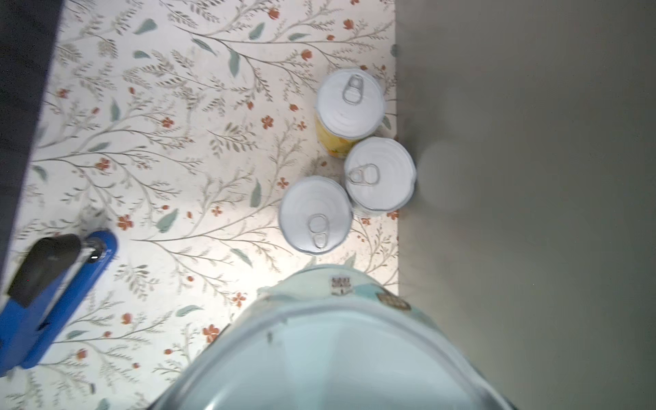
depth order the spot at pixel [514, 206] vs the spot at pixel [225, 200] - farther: The spot at pixel [225, 200].
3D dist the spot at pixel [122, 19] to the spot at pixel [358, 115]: 0.352 metres.
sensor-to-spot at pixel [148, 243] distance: 0.278 metres.
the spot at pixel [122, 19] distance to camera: 0.312 metres.
